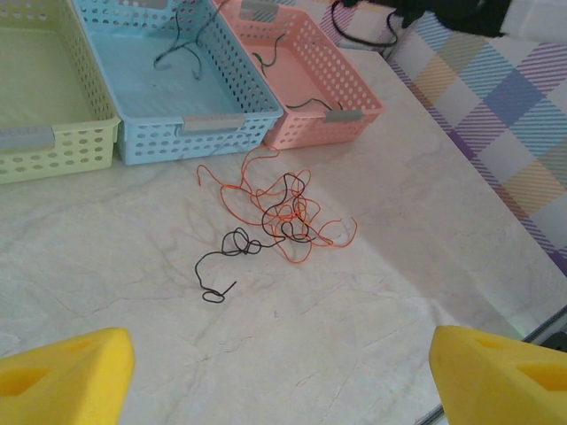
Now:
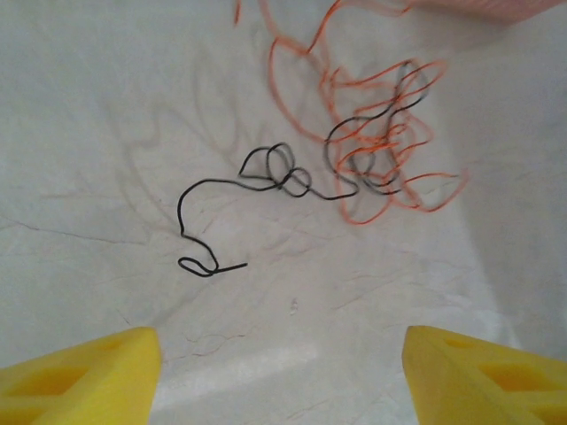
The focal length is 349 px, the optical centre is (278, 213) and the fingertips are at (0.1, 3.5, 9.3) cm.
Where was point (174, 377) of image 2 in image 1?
[217, 367]
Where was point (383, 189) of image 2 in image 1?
[304, 239]
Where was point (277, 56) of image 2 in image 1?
[225, 193]
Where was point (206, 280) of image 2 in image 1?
[220, 309]
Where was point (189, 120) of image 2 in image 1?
[189, 233]
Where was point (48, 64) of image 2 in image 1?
[120, 226]
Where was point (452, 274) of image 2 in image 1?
[376, 279]
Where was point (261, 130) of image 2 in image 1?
[227, 229]
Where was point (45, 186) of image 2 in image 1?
[129, 278]
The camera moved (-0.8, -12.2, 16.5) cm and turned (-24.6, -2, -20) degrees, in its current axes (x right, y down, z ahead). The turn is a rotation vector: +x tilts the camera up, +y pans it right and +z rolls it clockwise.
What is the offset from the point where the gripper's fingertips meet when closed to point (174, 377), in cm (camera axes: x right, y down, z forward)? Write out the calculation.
Same point in image 1: (217, 367)
Lens distortion: small
Without the rotation = (217, 367) rotated by (24.6, 2, 20) degrees = (213, 185)
Parallax in y = 185 − 377 = -192 px
Pixels from centre = 185 − 213 = -28 px
Depth = (focal length × move down − pixels from centre × move ahead) / parallax = (349 × (-12.2) − (-28) × 16.5) / (-192) = (-4257.8 − (-462)) / (-192) = -3795.8 / (-192) = 19.8 cm
Right of the camera = (x − centre x) × depth / focal length = (174 − 278) × 19.8 / 349 = -5.9 cm
Down from the camera = (y − centre y) × depth / focal length = (377 − 213) × 19.8 / 349 = 9.3 cm
From the fingertips = (right, down, depth) − fingertips = (-5.9, 9.3, 19.8) − (0.1, 3.5, 9.3) = (-6.0, 5.8, 10.5) cm
Would closing now pinch that exact spot? no
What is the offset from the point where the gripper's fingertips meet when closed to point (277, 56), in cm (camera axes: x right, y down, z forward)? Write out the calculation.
Same point in image 1: (225, 193)
Lens distortion: small
Without the rotation = (225, 193) rotated by (24.6, 2, 20) degrees = (271, 14)
Parallax in y = 14 − 56 = -42 px
Pixels from centre = 14 − 213 = -199 px
Depth = (focal length × move down − pixels from centre × move ahead) / parallax = (349 × (-12.2) − (-199) × 16.5) / (-42) = (-4257.8 − (-3283.5)) / (-42) = -974.3 / (-42) = 23.2 cm
Right of the camera = (x − centre x) × depth / focal length = (277 − 278) × 23.2 / 349 = -0.1 cm
Down from the camera = (y − centre y) × depth / focal length = (56 − 213) × 23.2 / 349 = -10.4 cm
From the fingertips = (right, down, depth) − fingertips = (-0.1, -10.4, 23.2) − (0.1, 3.5, 9.3) = (-0.2, -13.9, 13.9) cm
Would closing now pinch that exact spot? no
